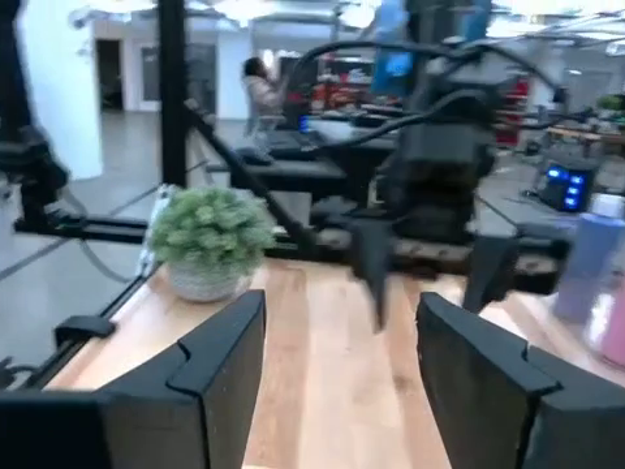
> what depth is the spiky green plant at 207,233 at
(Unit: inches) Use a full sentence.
The depth of the spiky green plant at 207,233 is 18.9in.
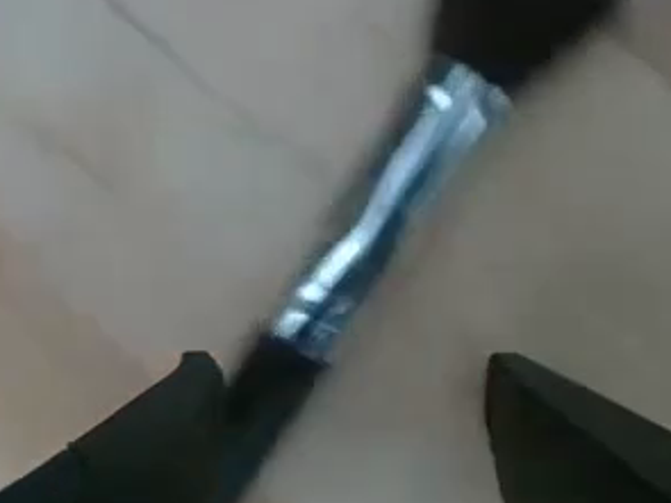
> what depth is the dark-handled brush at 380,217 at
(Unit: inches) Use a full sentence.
The depth of the dark-handled brush at 380,217 is 4.6in.
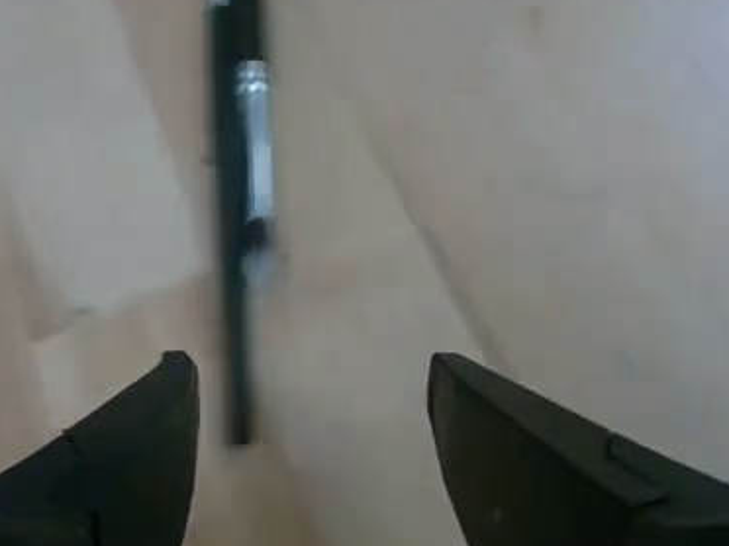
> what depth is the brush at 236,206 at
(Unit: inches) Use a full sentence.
The depth of the brush at 236,206 is 5.5in.
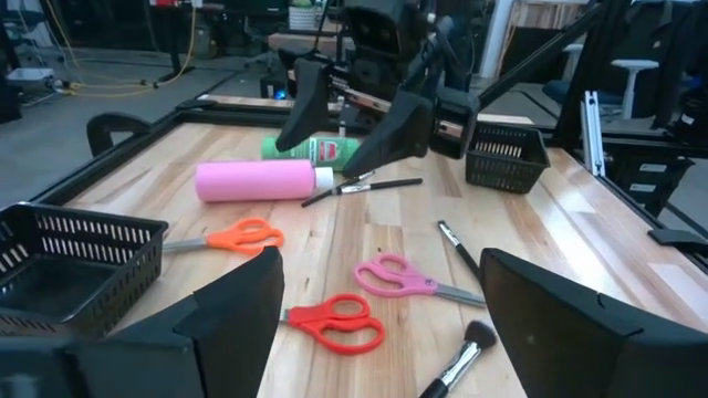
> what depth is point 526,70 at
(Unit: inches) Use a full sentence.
The depth of point 526,70 is 23.7in.
